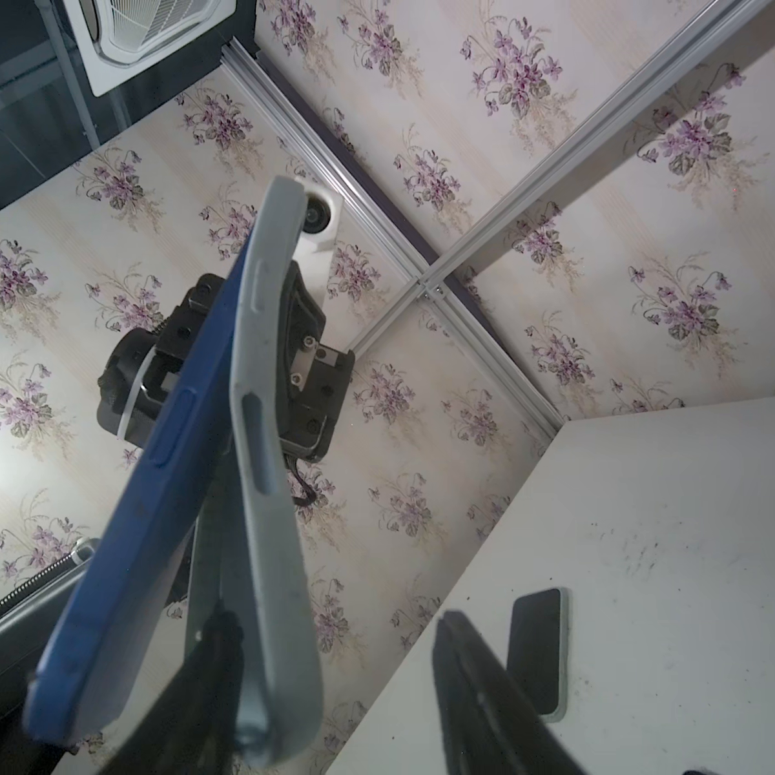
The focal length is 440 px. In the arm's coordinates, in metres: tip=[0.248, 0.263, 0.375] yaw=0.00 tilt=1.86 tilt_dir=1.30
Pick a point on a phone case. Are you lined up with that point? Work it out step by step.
Phone case: at (264, 402)
Where the gripper would land if lowered straight down: (330, 632)
Gap right in the picture ≈ 0.021 m, ignoring height (the point only appears left of the landing spot because of the viewpoint)
Gap up in the picture ≈ 0.007 m
Picture right, in the arm's axes = (cos(yaw), sin(yaw)) = (cos(0.00), sin(0.00)) = (1.000, 0.000)
Picture up, in the arm's axes = (-sin(yaw), cos(yaw)) = (0.000, 1.000)
Move = gap right * picture right + gap up * picture up = 0.021 * (1.000, 0.000) + 0.007 * (0.000, 1.000) = (0.021, 0.007) m
Target = tip + move = (0.248, 0.263) + (0.021, 0.007) = (0.269, 0.270) m
Distance to move = sqrt(0.021^2 + 0.007^2) = 0.022 m
Lined up (within 0.02 m)? 0.022 >= 0.02, so no
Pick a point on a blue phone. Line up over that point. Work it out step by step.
Blue phone: at (143, 537)
Where the gripper would land if lowered straight down: (330, 632)
Gap right in the picture ≈ -0.010 m
Gap up in the picture ≈ -0.009 m, ignoring height (the point only appears above the landing spot because of the viewpoint)
Picture right, in the arm's axes = (cos(yaw), sin(yaw)) = (cos(0.00), sin(0.00)) = (1.000, 0.000)
Picture up, in the arm's axes = (-sin(yaw), cos(yaw)) = (0.000, 1.000)
Move = gap right * picture right + gap up * picture up = -0.010 * (1.000, 0.000) + (-0.009) * (0.000, 1.000) = (-0.010, -0.009) m
Target = tip + move = (0.248, 0.263) + (-0.010, -0.009) = (0.238, 0.254) m
Distance to move = sqrt((-0.010)^2 + (-0.009)^2) = 0.013 m
Already lined up (within 0.02 m)? 0.013 < 0.02, so yes
